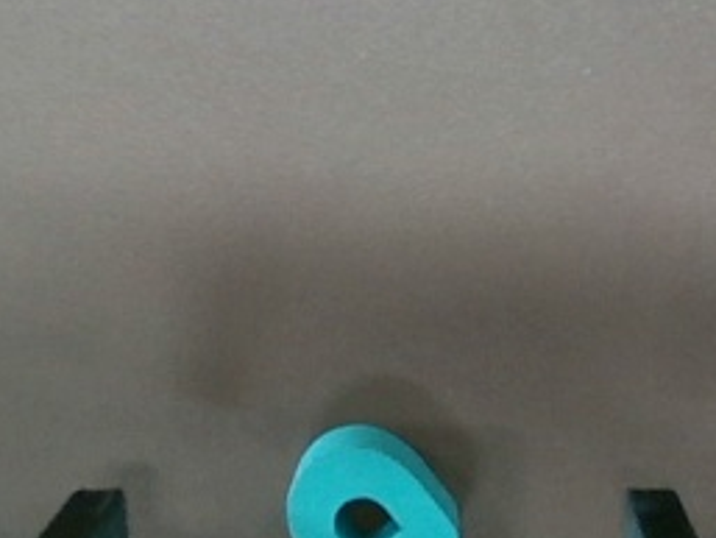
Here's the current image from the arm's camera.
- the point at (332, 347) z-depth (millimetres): 172
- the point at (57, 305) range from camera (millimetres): 173
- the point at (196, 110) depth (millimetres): 164
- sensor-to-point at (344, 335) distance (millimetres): 171
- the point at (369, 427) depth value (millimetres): 174
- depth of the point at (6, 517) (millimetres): 182
